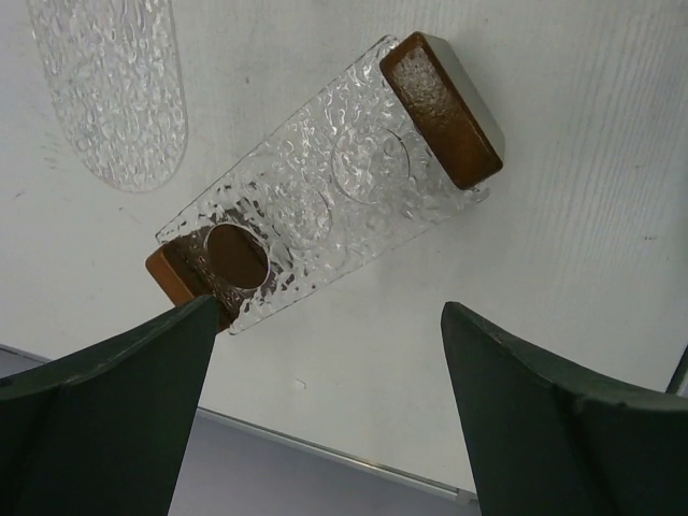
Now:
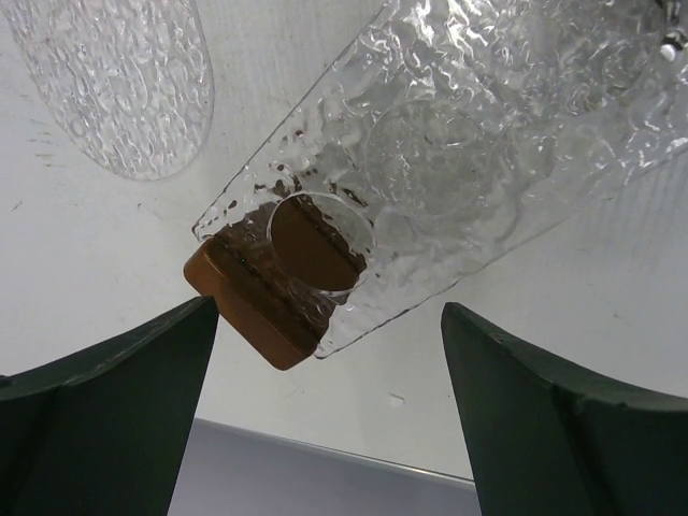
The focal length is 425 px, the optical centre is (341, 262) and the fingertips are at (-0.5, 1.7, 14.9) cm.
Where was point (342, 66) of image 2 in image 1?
[254, 154]
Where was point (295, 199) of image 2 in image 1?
[223, 226]
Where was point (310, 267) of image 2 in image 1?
[227, 270]
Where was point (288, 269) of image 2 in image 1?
[216, 270]
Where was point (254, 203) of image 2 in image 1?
[197, 225]
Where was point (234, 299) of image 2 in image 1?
[179, 287]
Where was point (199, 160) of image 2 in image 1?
[170, 183]
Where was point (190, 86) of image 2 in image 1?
[171, 132]
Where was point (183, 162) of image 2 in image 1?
[158, 183]
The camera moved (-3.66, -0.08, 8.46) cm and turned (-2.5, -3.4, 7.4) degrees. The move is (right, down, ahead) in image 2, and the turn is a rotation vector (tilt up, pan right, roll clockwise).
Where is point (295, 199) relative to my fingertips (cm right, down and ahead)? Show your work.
Same point in image 1: (223, 226)
Lens distortion: small
With the camera's turn undone = (223, 226) rotated by (2.5, 3.4, -7.4) degrees = (245, 222)
Disparity in x = 245 - 295 = -50 px
Pixels from centre = 245 - 341 = -96 px
Depth = (focal length × move right - pixels from centre × move ahead) / disparity = (425 × (-3.66) - (-96) × 8.46) / (-50) = (-1555.5 - (-812.16)) / (-50) = -743.34 / (-50) = 14.9 cm
Right of the camera = (x - centre x) × depth / focal length = (295 - 341) × 14.9 / 425 = -1.6 cm
Down from the camera = (y - centre y) × depth / focal length = (199 - 262) × 14.9 / 425 = -2.2 cm
Offset = (right, down, depth) - fingertips = (-1.6, -2.2, 14.9) - (-0.5, 1.7, 14.9) = (-1.1, -3.9, 0.0) cm
Would closing now pinch that exact spot? no
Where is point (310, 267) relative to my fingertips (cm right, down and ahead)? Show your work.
Same point in image 1: (227, 270)
Lens distortion: small
With the camera's turn undone = (227, 270) rotated by (2.5, 3.4, -7.4) degrees = (254, 264)
Disparity in x = 254 - 310 = -56 px
Pixels from centre = 254 - 341 = -87 px
Depth = (focal length × move right - pixels from centre × move ahead) / disparity = (425 × (-3.66) - (-87) × 8.46) / (-56) = (-1555.5 - (-736.02)) / (-56) = -819.48 / (-56) = 14.6 cm
Right of the camera = (x - centre x) × depth / focal length = (310 - 341) × 14.6 / 425 = -1.1 cm
Down from the camera = (y - centre y) × depth / focal length = (267 - 262) × 14.6 / 425 = 0.2 cm
Offset = (right, down, depth) - fingertips = (-1.1, 0.2, 14.6) - (-0.5, 1.7, 14.9) = (-0.6, -1.5, -0.3) cm
Would closing now pinch that exact spot? maybe
